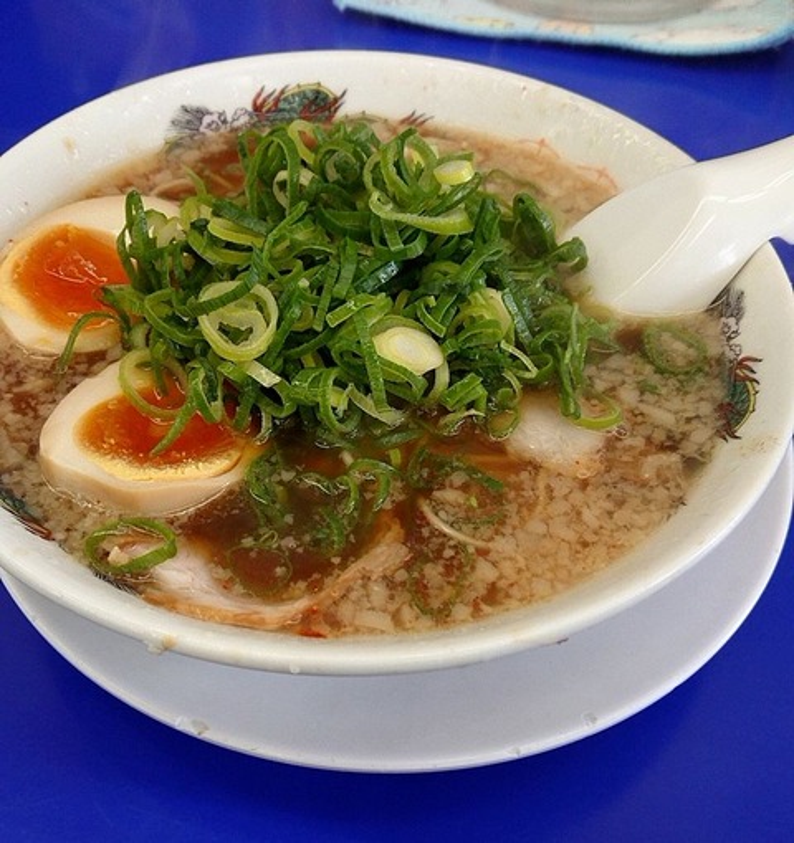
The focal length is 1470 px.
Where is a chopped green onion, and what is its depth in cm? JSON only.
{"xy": [133, 539], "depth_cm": 35.1}
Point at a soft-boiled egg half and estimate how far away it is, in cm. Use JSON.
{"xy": [124, 450], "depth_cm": 36.4}
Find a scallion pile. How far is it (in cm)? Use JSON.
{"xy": [351, 288], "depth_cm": 36.7}
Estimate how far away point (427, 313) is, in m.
0.368
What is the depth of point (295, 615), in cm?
33.7
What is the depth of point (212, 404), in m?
0.364
